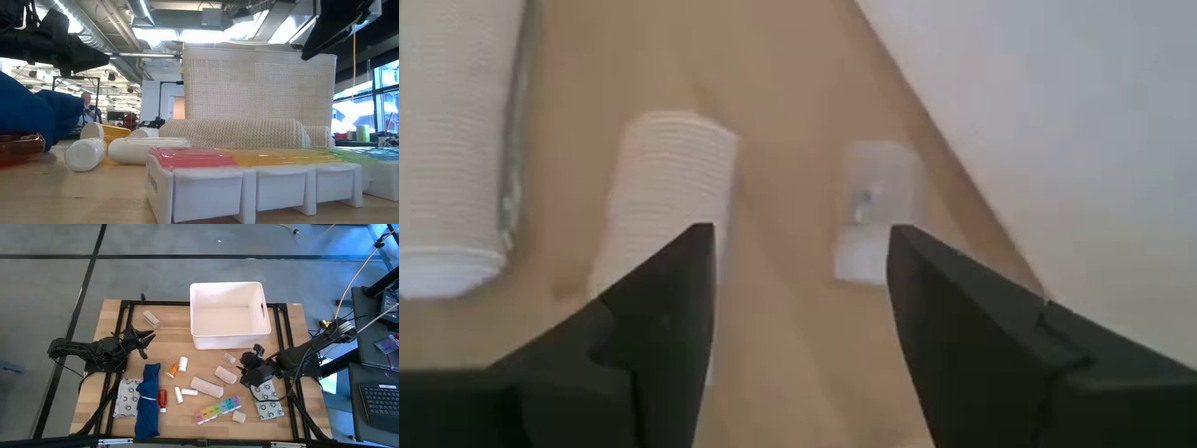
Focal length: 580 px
how much further forward from the gripper tips to the short gauze roll at <661, 199>
A: 21.7 centimeters
B: 11.7 centimeters
C: 40.2 centimeters
B
Right or left: which way to slide the gripper toward the short gauze roll at <661, 199>?
A: right
B: left
B
